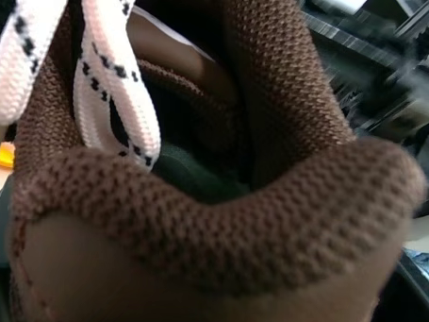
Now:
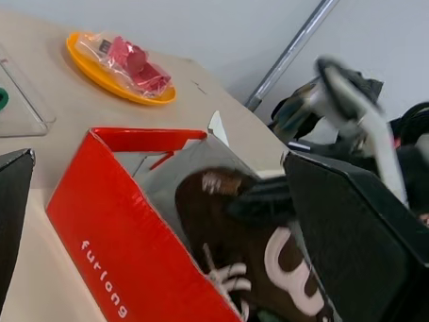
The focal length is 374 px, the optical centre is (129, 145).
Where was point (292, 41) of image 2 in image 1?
hidden
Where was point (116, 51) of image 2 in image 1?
hidden
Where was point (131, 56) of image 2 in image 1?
hidden
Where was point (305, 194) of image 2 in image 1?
on the gripper
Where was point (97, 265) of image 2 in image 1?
out of view
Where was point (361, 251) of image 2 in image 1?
on the gripper
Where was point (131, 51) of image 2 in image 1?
hidden
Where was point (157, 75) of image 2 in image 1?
hidden
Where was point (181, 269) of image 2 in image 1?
out of view
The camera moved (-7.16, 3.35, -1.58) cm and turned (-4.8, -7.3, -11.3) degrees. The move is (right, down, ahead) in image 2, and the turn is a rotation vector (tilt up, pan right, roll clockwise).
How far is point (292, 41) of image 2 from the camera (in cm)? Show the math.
Same point in image 1: hidden, so can't triangulate
Estimated depth ≈ 110.6 cm
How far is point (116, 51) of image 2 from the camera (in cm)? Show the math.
Same point in image 1: hidden, so can't triangulate
Estimated depth ≈ 56.1 cm
